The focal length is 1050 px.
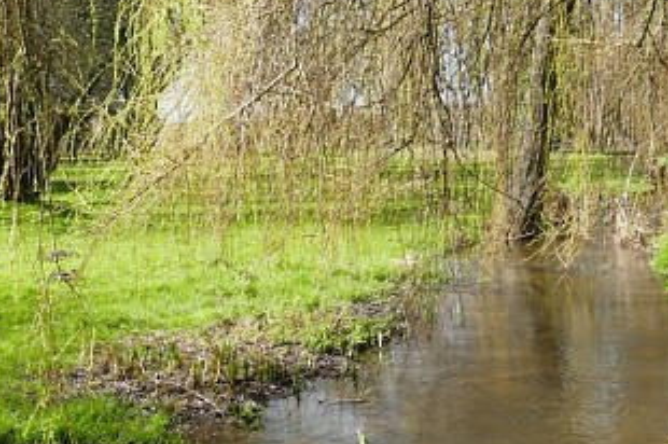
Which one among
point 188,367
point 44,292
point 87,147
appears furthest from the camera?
point 188,367

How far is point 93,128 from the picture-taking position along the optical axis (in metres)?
4.94

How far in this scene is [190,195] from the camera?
5141mm

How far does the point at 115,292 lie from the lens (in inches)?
407

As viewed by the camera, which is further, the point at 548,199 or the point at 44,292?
the point at 548,199

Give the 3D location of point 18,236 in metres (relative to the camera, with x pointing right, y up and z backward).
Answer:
(-1.28, -0.06, -4.21)

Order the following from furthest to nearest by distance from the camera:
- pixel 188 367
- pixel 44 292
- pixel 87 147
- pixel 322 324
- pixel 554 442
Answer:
pixel 322 324
pixel 188 367
pixel 554 442
pixel 87 147
pixel 44 292

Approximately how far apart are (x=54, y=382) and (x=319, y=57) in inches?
115

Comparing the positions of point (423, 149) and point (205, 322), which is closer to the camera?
point (423, 149)

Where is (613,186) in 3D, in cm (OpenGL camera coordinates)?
(252, 32, -960)

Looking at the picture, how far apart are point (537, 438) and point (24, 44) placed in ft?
13.3

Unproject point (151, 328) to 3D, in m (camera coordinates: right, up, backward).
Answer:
(-1.55, -0.91, -8.89)

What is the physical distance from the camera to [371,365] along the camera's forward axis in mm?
8402

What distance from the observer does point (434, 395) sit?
7.40 metres

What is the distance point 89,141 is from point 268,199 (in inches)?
39.0

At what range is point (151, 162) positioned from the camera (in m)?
4.82

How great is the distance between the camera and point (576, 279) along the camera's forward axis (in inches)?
469

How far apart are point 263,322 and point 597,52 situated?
3.59 metres

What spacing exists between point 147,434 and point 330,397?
61.2 inches

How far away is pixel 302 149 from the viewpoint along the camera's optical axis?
17.5 feet

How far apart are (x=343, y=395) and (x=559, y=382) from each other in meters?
1.55

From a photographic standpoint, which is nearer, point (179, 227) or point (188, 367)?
point (179, 227)

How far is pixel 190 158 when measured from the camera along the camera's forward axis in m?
4.81
